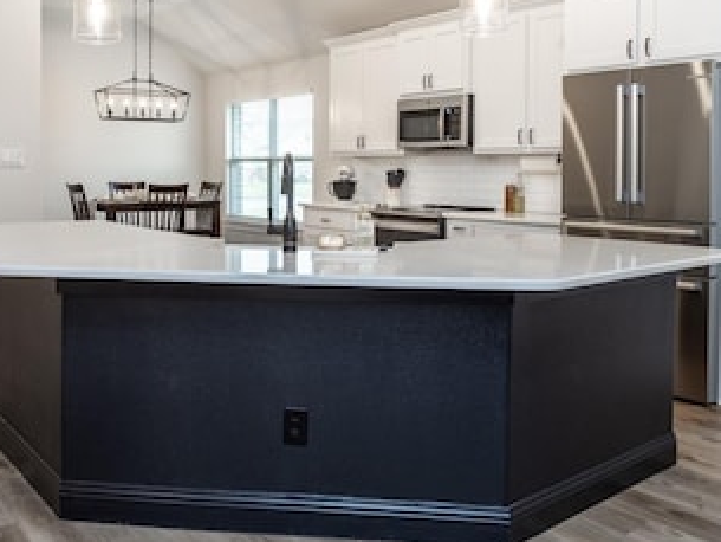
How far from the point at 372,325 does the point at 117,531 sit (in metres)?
1.06

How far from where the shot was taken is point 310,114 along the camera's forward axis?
758cm

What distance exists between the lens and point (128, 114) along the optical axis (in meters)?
7.15

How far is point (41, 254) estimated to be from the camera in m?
2.51

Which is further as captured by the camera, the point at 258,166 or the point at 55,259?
the point at 258,166

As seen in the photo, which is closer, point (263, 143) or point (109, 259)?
point (109, 259)

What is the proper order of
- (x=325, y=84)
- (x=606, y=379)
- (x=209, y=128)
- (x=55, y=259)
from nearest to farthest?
(x=55, y=259), (x=606, y=379), (x=325, y=84), (x=209, y=128)

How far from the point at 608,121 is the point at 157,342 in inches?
110

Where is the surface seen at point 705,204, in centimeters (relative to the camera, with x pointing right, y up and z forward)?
(169, 34, 390)

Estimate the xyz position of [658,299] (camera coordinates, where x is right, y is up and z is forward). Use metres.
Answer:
(1.16, -0.10, 3.14)

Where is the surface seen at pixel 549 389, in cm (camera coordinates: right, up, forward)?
(61, -38, 262)

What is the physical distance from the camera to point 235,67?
8538 millimetres

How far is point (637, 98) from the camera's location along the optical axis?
4.06m

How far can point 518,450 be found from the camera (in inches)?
100.0

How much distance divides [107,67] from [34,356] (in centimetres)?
648

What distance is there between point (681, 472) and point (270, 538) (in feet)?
5.47

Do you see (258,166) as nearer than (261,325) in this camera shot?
No

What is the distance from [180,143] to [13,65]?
4426 mm

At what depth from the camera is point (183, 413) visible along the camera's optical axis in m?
2.58

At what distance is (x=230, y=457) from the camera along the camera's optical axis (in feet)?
8.52

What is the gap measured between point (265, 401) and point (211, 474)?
0.31 m

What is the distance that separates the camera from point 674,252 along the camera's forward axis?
290 cm

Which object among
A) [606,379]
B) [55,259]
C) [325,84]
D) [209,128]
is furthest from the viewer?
[209,128]
